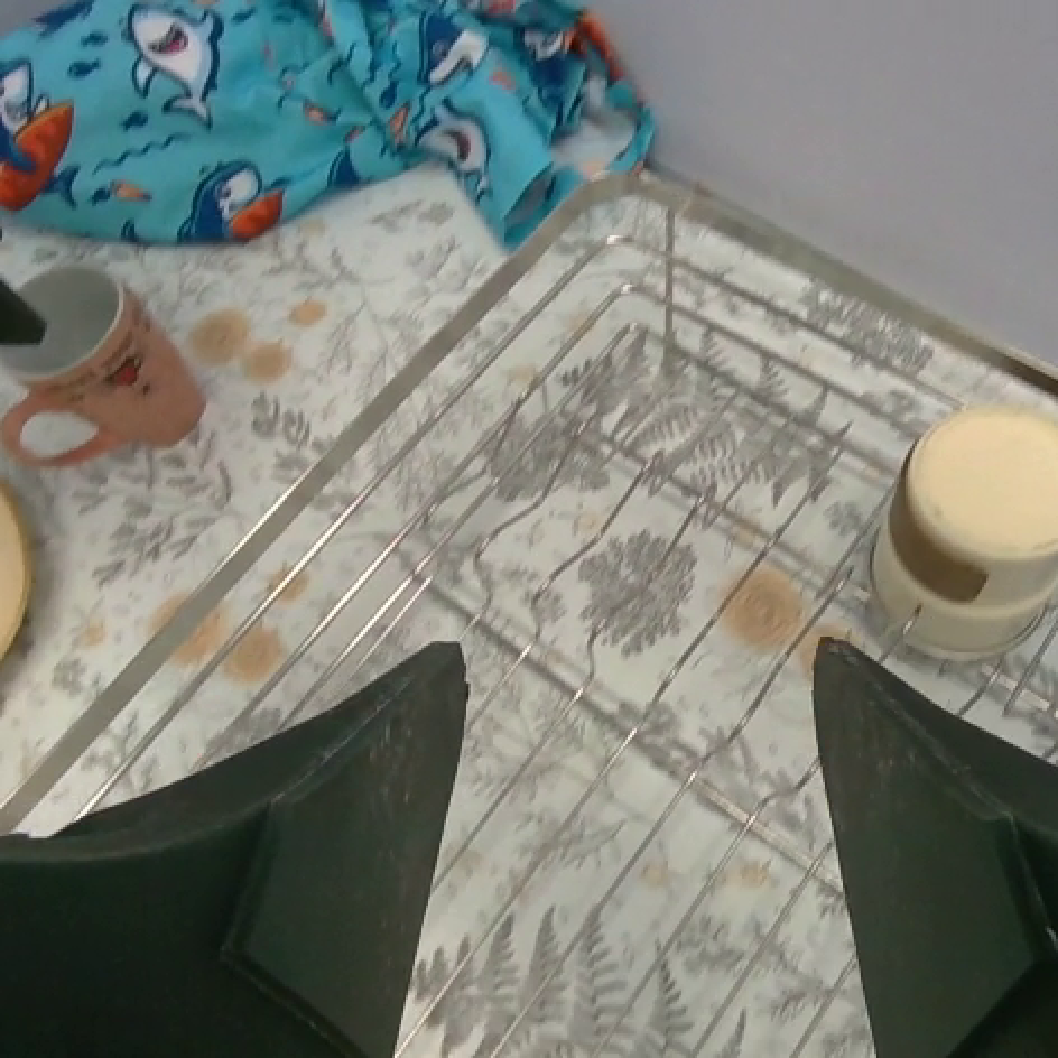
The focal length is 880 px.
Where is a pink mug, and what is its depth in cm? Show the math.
Location: (104, 364)
Edge pixels: (73, 267), (109, 450)
Apparent size = √((109 - 73)² + (450 - 267)²) = 187 px
Real size ≈ 9.4 cm
Depth = focal length × real size / apparent size = 880 × 9.4 / 187 = 44.2 cm
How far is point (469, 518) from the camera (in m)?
0.45
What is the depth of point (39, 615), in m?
0.46
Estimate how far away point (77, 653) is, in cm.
44.6
